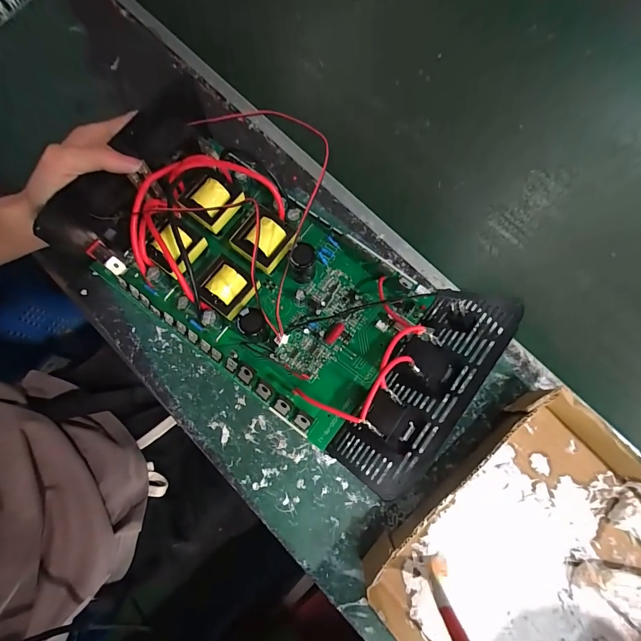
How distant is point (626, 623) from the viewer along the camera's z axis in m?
0.27

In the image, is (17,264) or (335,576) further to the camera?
(17,264)

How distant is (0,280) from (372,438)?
0.64 m

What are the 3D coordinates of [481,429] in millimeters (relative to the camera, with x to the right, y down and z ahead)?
(146, 101, 314)

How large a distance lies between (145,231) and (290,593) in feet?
2.84

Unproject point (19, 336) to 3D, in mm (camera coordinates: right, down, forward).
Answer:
(-607, 34, 658)

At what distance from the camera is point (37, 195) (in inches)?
10.17

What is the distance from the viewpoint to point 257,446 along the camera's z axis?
30.3 centimetres

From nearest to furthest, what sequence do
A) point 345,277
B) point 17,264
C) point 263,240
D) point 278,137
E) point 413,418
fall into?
point 413,418, point 263,240, point 345,277, point 278,137, point 17,264

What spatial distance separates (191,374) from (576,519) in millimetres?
366

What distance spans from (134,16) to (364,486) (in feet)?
1.92

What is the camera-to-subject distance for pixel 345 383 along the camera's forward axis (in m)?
0.32

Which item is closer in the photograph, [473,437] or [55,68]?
[473,437]

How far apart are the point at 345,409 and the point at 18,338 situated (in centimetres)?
72.3

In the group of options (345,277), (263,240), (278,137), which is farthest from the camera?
(278,137)

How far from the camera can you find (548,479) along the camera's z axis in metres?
0.30

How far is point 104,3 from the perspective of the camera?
42.6 centimetres

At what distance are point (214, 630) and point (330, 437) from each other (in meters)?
0.84

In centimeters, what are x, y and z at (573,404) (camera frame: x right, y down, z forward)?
(20.7, 7.0, 28.9)

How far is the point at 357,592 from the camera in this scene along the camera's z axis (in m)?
0.27

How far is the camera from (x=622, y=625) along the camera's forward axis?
0.895 ft

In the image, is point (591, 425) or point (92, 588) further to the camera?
point (92, 588)

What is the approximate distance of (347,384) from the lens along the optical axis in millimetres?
317
